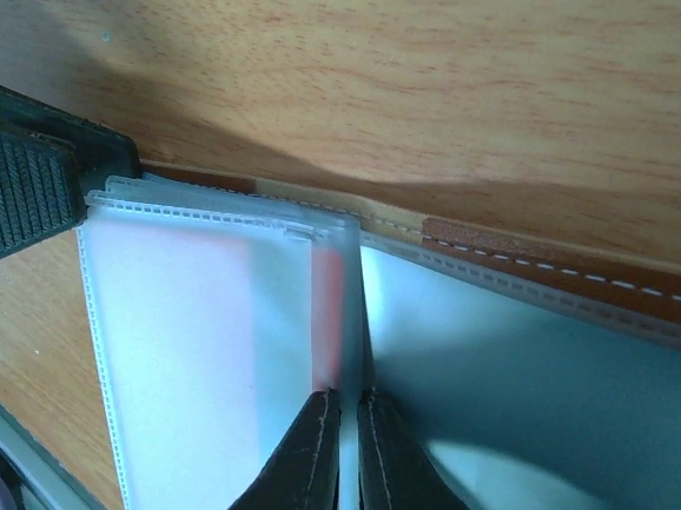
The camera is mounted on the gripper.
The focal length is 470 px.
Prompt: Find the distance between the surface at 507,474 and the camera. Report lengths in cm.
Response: 7.7 centimetres

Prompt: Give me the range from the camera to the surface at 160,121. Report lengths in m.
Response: 0.114 metres

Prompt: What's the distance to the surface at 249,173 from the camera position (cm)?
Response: 10.1 centimetres

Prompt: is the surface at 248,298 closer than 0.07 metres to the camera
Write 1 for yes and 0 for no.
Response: 0

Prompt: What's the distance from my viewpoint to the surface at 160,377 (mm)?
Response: 118 millimetres

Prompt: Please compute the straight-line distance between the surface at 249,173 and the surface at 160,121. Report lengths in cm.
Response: 3.1 centimetres

